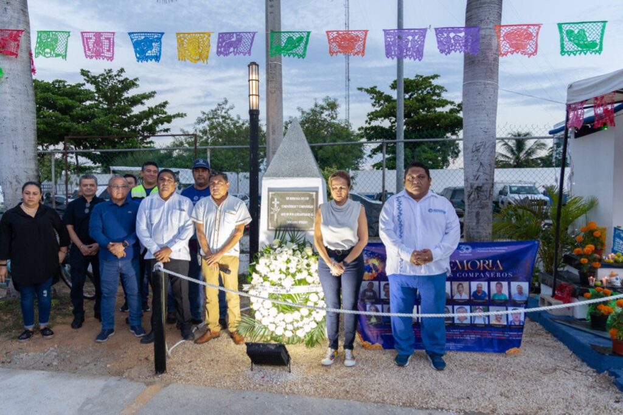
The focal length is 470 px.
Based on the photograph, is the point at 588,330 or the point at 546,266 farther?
the point at 546,266

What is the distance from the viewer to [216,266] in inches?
189

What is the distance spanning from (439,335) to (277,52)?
4516 millimetres

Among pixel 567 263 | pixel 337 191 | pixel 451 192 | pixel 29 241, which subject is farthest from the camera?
pixel 451 192

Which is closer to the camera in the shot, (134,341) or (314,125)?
(134,341)

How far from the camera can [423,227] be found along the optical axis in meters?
4.18

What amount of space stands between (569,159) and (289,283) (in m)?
5.67

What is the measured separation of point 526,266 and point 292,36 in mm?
4307

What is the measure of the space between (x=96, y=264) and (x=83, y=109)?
2953 cm

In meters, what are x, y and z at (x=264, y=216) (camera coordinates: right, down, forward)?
(-0.56, 0.11, 5.58)

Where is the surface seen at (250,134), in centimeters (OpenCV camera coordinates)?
(-73, -86, 559)

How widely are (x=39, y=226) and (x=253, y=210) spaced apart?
233cm

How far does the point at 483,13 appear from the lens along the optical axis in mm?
5656

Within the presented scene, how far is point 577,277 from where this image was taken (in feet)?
19.4

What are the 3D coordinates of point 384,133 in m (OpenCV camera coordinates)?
(4.39, -4.43, 28.23)

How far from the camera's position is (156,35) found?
261 inches

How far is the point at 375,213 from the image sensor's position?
12.8m

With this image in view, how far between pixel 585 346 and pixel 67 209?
5.69m

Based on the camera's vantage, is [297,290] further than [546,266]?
No

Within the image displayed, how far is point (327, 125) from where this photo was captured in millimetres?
28109

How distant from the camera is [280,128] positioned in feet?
23.5

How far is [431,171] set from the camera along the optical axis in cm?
2327

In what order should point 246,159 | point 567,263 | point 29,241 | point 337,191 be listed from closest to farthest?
point 337,191, point 29,241, point 567,263, point 246,159
